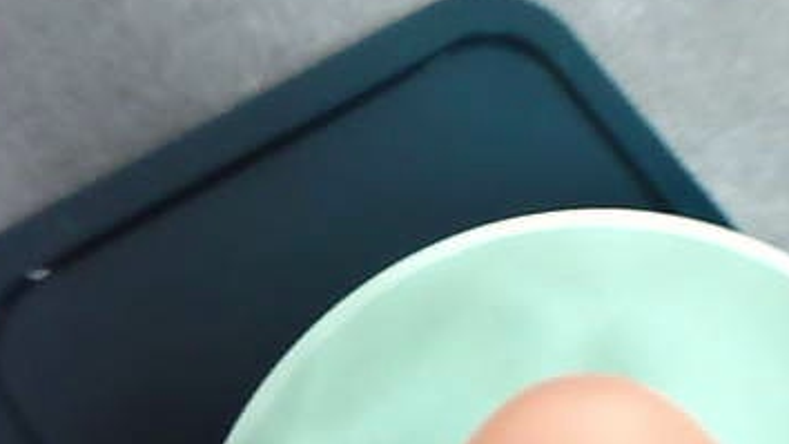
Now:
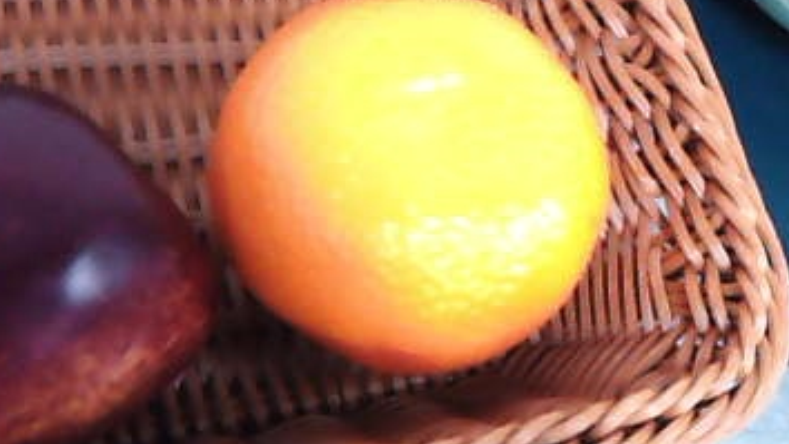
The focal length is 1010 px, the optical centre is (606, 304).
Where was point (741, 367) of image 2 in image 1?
out of view
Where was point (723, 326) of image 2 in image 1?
out of view
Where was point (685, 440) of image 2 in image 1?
out of view
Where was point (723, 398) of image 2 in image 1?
out of view
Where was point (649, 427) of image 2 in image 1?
out of view
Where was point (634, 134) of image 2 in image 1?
out of view
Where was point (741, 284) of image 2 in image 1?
out of view
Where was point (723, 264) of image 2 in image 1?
out of view
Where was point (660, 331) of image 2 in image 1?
out of view
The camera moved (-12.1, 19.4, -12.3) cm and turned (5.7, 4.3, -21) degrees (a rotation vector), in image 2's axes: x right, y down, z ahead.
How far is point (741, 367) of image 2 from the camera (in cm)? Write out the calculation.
Same point in image 1: out of view, so can't triangulate
Estimated depth ≈ 19.5 cm
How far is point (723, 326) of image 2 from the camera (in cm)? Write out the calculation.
Same point in image 1: out of view, so can't triangulate
Estimated depth ≈ 20.3 cm
